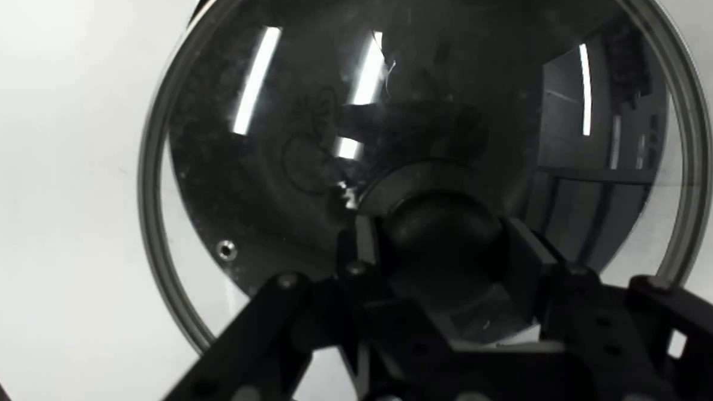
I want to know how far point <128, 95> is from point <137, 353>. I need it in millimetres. 230 mm
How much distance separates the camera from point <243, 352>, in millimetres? 92 mm
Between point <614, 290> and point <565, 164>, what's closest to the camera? point <614, 290>
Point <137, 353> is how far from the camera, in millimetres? 400 mm
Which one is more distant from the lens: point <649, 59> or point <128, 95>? point <128, 95>
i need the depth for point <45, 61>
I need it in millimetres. 328 mm
